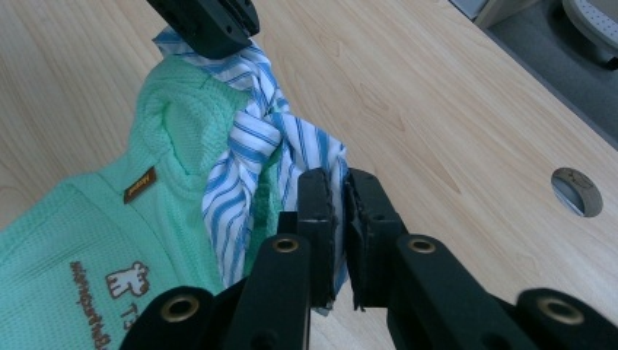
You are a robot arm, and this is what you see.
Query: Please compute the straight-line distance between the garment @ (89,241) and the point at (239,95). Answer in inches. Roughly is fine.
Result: 6in.
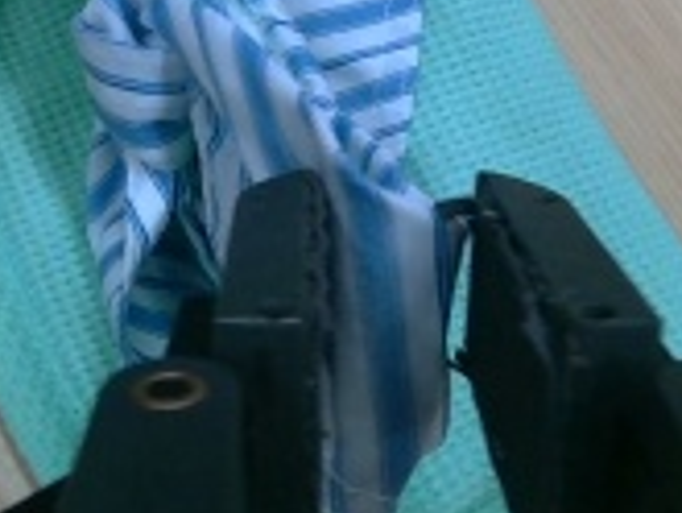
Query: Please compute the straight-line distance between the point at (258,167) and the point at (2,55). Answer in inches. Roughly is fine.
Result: 3in.
